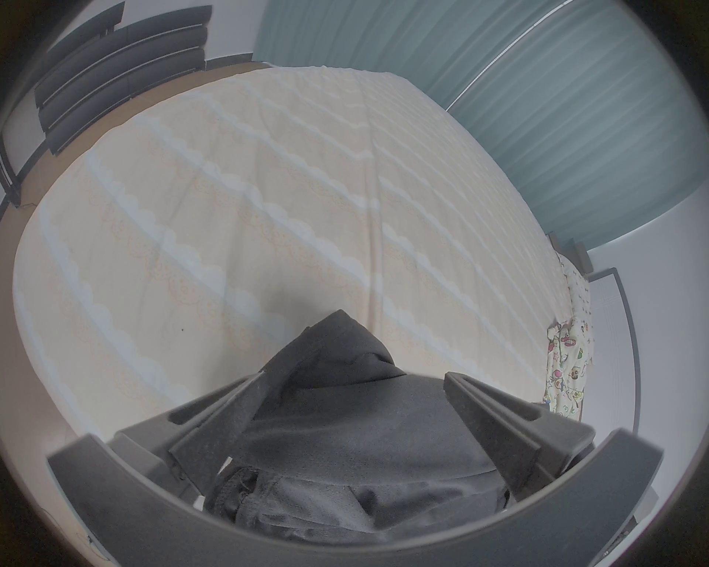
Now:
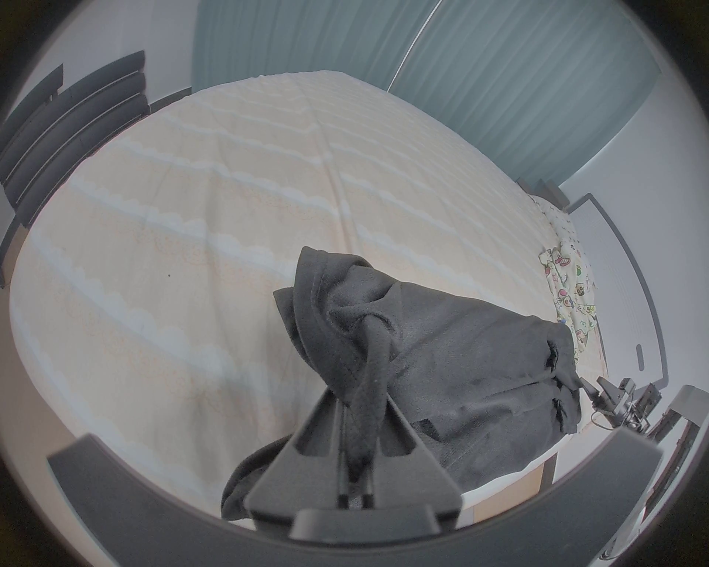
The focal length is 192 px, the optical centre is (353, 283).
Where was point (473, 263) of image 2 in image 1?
[483, 346]
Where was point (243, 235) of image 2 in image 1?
[265, 298]
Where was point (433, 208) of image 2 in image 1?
[464, 279]
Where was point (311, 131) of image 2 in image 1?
[362, 157]
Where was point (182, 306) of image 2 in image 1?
[195, 369]
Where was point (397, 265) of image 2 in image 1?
[410, 350]
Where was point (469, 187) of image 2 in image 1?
[504, 248]
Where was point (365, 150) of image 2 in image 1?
[414, 193]
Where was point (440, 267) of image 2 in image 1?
[450, 352]
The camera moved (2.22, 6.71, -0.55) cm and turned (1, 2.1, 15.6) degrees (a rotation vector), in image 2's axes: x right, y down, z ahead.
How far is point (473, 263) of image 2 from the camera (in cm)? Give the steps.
Same point in image 1: (483, 346)
Lens distortion: too large to triangulate
Depth: about 23.6 cm
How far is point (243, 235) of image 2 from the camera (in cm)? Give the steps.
Same point in image 1: (265, 298)
Lens distortion: too large to triangulate
Depth: about 13.3 cm
